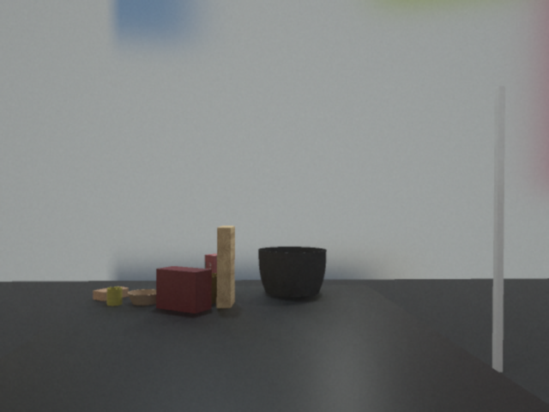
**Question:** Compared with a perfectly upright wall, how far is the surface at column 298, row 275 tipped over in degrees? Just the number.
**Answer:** 8

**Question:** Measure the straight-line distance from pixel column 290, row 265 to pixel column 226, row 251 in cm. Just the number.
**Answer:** 18.7

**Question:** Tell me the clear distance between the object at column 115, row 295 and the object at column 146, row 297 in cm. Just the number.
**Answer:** 1.1

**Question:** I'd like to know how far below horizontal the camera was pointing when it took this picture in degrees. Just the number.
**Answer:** 1

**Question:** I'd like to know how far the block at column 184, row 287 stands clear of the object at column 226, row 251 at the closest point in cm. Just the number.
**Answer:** 1.2

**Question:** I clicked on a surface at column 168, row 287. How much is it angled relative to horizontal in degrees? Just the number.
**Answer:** 90

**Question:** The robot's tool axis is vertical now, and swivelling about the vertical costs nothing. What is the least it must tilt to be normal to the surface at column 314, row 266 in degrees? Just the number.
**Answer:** 86

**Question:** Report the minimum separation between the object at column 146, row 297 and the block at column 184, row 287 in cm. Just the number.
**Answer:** 2.2

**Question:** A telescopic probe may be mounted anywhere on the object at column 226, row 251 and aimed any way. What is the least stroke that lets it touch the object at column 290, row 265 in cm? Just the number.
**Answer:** 10.3

